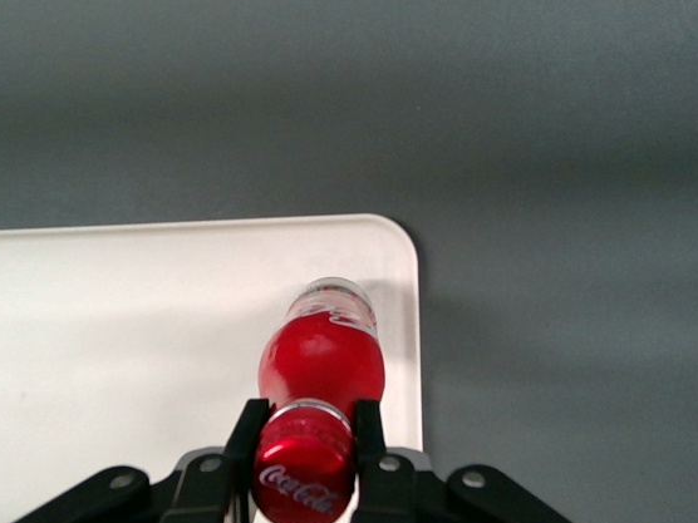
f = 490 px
The real-world distance between the tray at (79, 335) and the coke bottle at (318, 380) is approximately 28 cm.
The Euclidean distance from the spot at pixel (475, 508) to the spot at pixel (185, 227) measures 29 cm.
In this image, the depth of the spot at pixel (39, 238) is roughly 35 cm.
Of the tray at (79, 335) and the coke bottle at (318, 380), the more distant from the viewpoint is the tray.
Looking through the camera, the spot at pixel (266, 40) is about 33 cm away.
The depth gap between the spot at pixel (73, 516) and the farther spot at pixel (185, 227) is 25 cm.
